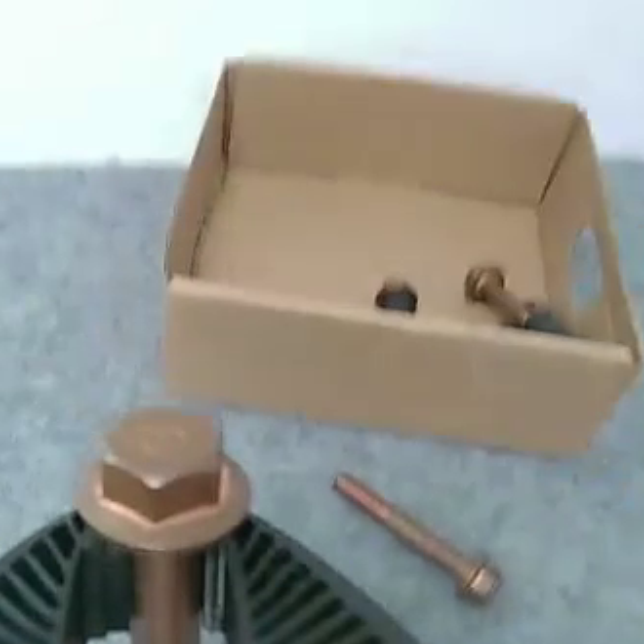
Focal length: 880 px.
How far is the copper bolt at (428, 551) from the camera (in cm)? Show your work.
Actual span ≈ 7.0 cm
Endpoints: (340, 495), (494, 592)
Apparent span = √((494 − 340)² + (592 − 495)²) = 182 px
Depth = focal length × actual span ÷ apparent span = 880 × 7.0 ÷ 182 = 33.8 cm
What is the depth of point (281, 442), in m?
0.388
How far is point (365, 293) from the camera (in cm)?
45.2
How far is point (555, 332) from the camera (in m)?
0.402
